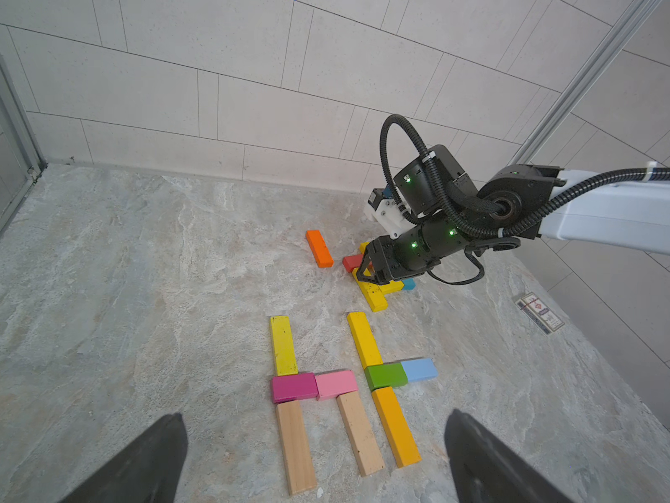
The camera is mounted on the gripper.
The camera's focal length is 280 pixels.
1. I need the actual distance from the point at column 376, row 421 to the point at column 217, row 362, not the on-screen one. Report lengths in mm. Reply in plain English.
roughly 225 mm
2. I need the actual distance from the point at column 366, row 96 to the point at column 50, row 349, not the on-screen one. Report lengths in mm. Reply in plain English.
roughly 659 mm
3. I need the actual distance from the point at column 593, row 38 to the point at column 112, row 148, not the on-screen one. Report lengths in mm. Reply in plain English.
roughly 1054 mm
4. Is the point at column 50, row 349 more than 730 mm from where the picture was taken? Write 1 for yes and 0 for no.
0
5. How far from the camera would you say the point at column 217, row 362 is (mm)? Reply in plain English.
355 mm, roughly.
